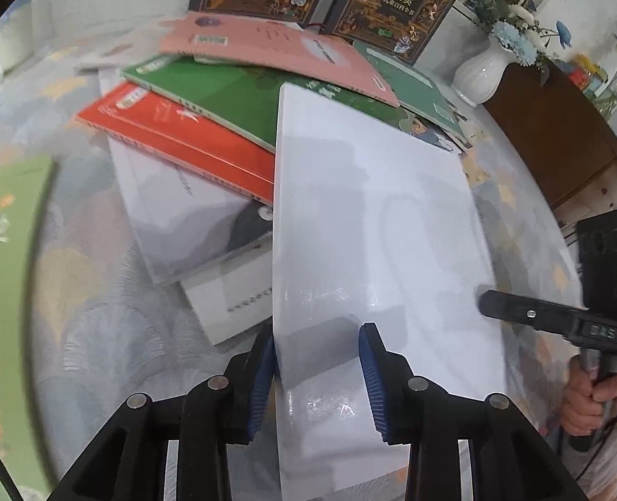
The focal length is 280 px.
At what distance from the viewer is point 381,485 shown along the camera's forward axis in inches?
4.13

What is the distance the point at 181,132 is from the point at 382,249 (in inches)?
5.37

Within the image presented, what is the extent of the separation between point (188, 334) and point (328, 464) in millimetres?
88

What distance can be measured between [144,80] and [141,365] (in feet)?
0.613

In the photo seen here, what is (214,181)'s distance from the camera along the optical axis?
14.3cm

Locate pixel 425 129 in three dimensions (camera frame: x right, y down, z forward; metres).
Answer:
(0.129, -0.136, 0.268)

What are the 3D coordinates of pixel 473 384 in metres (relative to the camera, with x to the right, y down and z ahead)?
(0.110, 0.090, 0.146)

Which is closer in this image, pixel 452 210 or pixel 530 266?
pixel 452 210

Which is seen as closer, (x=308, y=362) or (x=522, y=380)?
(x=308, y=362)

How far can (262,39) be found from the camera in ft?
0.689

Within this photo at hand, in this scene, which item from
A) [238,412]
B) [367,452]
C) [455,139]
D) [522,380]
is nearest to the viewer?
[238,412]

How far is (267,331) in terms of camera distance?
0.112 meters

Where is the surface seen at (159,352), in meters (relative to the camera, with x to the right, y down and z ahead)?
(-0.066, 0.045, 0.104)

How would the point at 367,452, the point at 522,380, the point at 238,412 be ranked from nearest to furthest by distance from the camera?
the point at 238,412 → the point at 367,452 → the point at 522,380

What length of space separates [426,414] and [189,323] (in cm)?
10.2

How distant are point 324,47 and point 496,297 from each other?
0.295 metres

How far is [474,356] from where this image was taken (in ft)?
0.508

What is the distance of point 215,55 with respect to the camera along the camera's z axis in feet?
0.556

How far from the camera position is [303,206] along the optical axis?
132 millimetres

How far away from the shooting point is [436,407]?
6.0cm

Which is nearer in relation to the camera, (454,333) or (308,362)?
(308,362)

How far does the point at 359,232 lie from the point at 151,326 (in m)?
0.113

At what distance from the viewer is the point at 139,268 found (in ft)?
0.381
